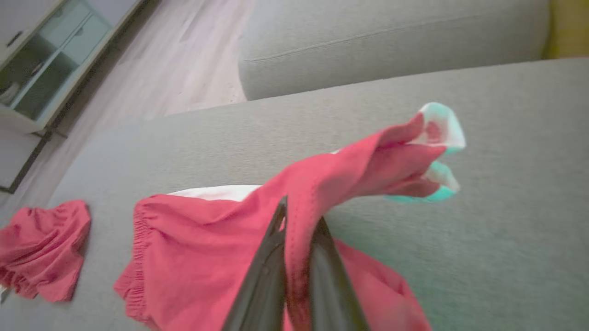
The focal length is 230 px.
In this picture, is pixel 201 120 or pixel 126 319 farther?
pixel 201 120

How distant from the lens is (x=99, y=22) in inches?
66.07

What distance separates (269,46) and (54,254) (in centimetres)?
49.5

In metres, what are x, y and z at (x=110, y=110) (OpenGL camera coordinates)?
(-1.213, 0.480, -1.455)

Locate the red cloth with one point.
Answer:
[322, 183]

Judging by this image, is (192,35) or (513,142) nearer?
(513,142)

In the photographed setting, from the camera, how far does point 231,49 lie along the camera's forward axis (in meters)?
1.202

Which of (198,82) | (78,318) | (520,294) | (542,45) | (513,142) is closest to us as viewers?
(520,294)

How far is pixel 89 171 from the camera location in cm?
43.4

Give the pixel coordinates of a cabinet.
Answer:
(42, 59)

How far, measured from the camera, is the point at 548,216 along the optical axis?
15.0 cm

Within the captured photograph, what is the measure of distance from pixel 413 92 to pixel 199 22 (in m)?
1.838

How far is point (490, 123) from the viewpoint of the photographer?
19.6 cm

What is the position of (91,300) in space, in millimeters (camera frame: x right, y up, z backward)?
(-254, -147, -272)

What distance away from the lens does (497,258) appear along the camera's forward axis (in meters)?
0.150

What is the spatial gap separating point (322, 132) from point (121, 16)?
100.23 inches

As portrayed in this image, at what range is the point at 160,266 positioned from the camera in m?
0.196

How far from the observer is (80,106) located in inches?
67.66

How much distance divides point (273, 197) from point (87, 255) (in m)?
0.312
